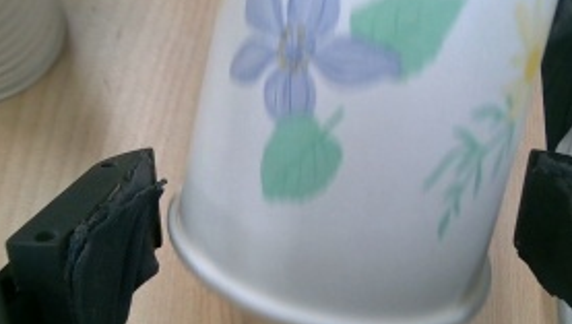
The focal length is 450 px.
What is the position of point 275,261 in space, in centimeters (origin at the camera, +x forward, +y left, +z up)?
(6.1, 0.1, -1.3)

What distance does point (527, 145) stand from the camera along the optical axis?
0.21 metres

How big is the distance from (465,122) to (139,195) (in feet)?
0.18

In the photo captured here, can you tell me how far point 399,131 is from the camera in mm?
55

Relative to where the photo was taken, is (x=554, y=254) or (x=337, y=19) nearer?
(x=337, y=19)

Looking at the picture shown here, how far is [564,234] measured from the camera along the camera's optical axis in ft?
0.24

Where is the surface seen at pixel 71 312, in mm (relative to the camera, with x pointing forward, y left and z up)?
(62, 30, -21)

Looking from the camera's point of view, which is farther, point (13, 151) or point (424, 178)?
point (13, 151)

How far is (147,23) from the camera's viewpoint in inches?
7.98

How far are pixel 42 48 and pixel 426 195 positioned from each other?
175 millimetres

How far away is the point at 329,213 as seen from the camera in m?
0.06

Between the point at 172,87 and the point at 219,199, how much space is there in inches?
5.56

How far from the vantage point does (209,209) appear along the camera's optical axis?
0.217 ft

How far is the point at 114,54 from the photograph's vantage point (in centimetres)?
19.6

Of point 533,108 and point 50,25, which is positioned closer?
point 50,25

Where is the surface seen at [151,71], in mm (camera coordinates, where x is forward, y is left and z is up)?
(196, 58, 40)

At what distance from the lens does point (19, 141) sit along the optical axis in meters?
0.18

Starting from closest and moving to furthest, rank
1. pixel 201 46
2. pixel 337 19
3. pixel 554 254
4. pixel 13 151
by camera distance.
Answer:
pixel 337 19, pixel 554 254, pixel 13 151, pixel 201 46

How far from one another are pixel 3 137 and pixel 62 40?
0.05 m

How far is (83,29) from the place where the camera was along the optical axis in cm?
19.7

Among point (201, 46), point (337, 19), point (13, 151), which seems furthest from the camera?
point (201, 46)

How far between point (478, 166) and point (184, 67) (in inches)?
6.38

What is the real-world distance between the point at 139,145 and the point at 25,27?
5.9cm
